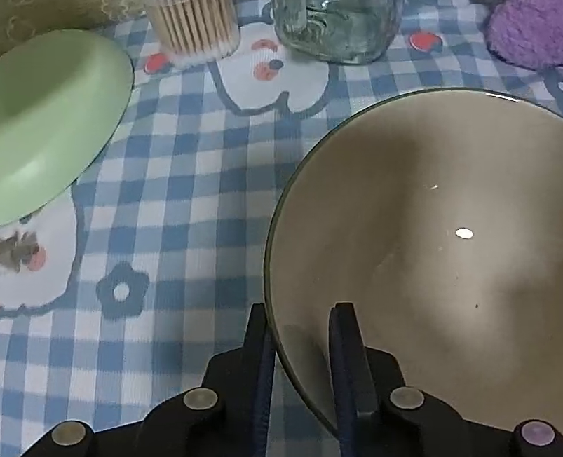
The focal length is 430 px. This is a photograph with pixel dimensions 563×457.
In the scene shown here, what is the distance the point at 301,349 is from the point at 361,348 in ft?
0.08

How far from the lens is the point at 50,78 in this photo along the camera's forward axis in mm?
250

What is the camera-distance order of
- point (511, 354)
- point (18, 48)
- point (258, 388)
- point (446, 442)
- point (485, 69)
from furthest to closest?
point (18, 48) > point (485, 69) > point (511, 354) > point (258, 388) > point (446, 442)

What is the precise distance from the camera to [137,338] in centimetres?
18.6

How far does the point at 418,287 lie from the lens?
16.1cm

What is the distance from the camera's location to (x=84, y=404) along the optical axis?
0.17m

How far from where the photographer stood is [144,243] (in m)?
0.21

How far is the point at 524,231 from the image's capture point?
0.15 m

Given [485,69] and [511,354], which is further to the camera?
[485,69]

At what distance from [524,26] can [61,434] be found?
28.5 centimetres

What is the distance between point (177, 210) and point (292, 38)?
0.12 meters

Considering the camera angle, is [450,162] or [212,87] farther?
[212,87]

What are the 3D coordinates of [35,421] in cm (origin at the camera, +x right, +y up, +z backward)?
(-12.0, -9.5, -17.0)

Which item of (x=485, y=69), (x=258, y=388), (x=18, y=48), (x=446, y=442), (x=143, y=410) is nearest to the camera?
(x=446, y=442)

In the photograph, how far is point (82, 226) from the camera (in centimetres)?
21.7

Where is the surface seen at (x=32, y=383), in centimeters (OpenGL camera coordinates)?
(-12.4, -7.8, -17.9)

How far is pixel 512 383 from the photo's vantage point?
137mm

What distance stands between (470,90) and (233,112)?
0.14 m

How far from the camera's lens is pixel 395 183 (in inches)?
6.01

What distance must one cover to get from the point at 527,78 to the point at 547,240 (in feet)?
0.46

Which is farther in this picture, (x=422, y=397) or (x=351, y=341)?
(x=351, y=341)

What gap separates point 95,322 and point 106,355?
0.70 inches

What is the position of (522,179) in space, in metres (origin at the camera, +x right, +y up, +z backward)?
(0.091, 0.018, -0.144)
